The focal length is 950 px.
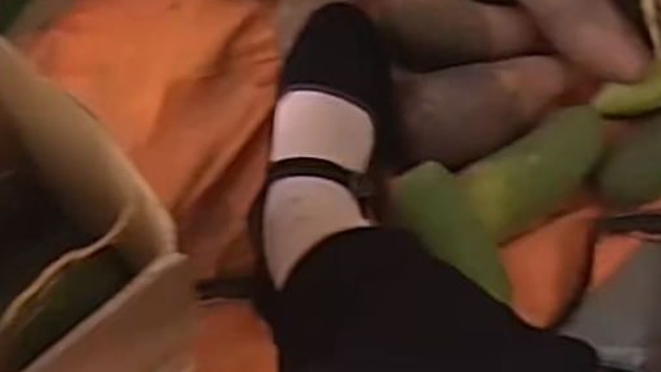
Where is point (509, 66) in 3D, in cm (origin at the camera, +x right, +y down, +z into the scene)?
(14.1, -9.4, 75.0)

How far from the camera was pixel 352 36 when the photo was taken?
697mm

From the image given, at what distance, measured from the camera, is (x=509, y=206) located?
72.3cm

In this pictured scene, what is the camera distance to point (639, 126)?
775 mm

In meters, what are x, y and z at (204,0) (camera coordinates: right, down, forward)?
(-0.110, -0.162, 0.818)

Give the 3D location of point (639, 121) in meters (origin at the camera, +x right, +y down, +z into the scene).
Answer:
(0.249, -0.052, 0.774)

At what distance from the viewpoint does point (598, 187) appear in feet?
2.517

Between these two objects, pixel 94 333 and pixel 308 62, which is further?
pixel 308 62

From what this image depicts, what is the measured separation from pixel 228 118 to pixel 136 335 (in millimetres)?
420

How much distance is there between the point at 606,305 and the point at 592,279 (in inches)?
0.88

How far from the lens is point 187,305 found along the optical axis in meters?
0.385

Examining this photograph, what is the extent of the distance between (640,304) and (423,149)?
0.210m

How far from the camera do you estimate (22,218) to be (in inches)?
20.97

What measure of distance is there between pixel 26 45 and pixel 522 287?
0.447 meters

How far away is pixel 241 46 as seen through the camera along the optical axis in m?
0.805

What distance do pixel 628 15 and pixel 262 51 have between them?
29.6 cm

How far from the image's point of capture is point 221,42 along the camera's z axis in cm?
80.9

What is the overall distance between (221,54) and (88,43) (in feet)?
0.369

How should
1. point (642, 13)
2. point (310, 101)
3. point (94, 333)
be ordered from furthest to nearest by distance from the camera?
1. point (642, 13)
2. point (310, 101)
3. point (94, 333)

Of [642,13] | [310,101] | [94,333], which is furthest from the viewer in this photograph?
[642,13]

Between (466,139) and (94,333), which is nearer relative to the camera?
(94,333)

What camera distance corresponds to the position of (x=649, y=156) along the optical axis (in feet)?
2.534

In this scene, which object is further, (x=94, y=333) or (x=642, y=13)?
(x=642, y=13)
